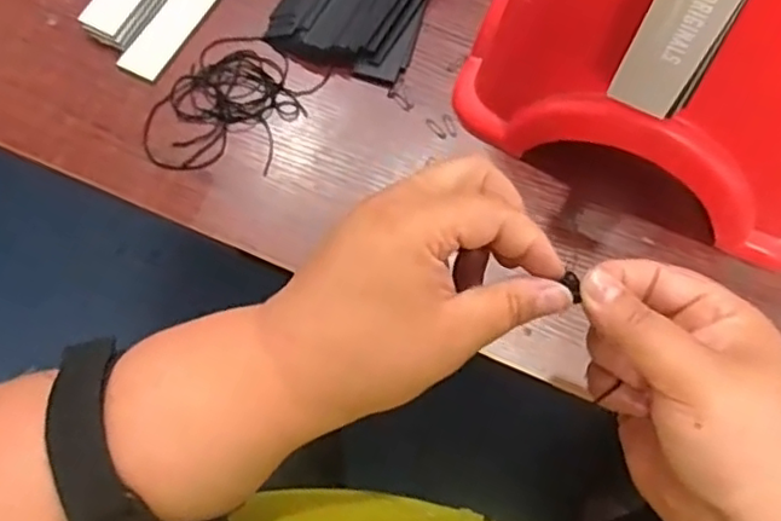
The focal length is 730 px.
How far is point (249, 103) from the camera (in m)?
0.508
